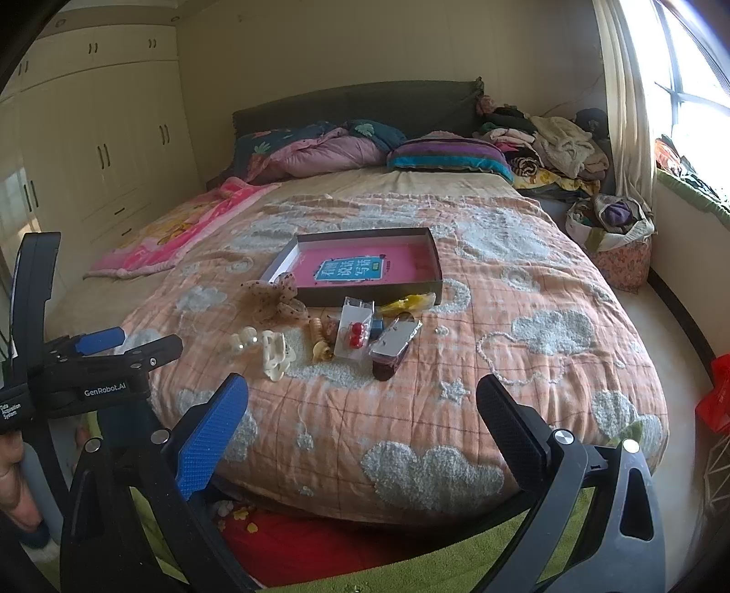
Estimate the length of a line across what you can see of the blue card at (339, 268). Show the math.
Actual size ~ 12.4 cm
Opposite edges: (317, 270), (382, 267)
Size in the image = sqrt((382 - 317)**2 + (270 - 267)**2) = 65 px
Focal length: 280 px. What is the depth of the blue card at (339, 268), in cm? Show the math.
Distance from the camera = focal length * actual size / size in the image = 280 * 12.4 / 65 = 53.4 cm
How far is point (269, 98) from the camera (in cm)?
202.1
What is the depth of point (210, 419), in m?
0.084
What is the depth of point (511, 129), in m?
1.354
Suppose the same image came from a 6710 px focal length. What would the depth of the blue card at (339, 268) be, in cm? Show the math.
Distance from the camera = focal length * actual size / size in the image = 6710 * 12.4 / 65 = 1280.1 cm
